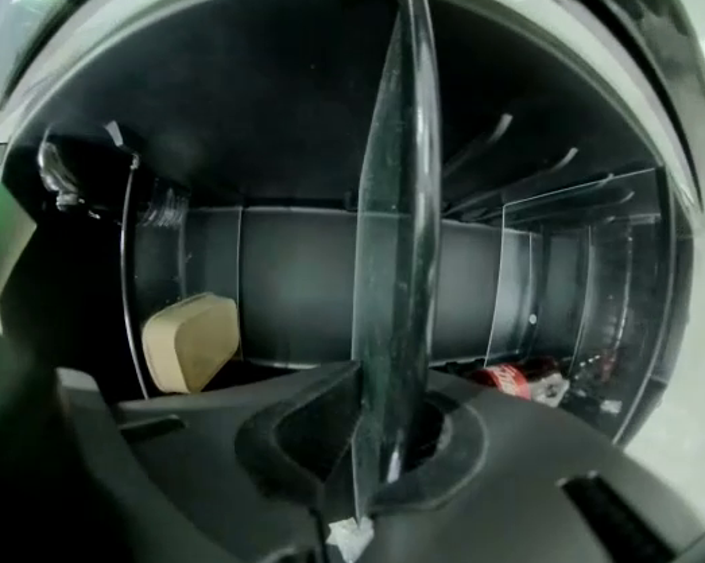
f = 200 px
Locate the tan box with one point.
190,341
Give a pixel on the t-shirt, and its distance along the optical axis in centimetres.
I can't spot any t-shirt.
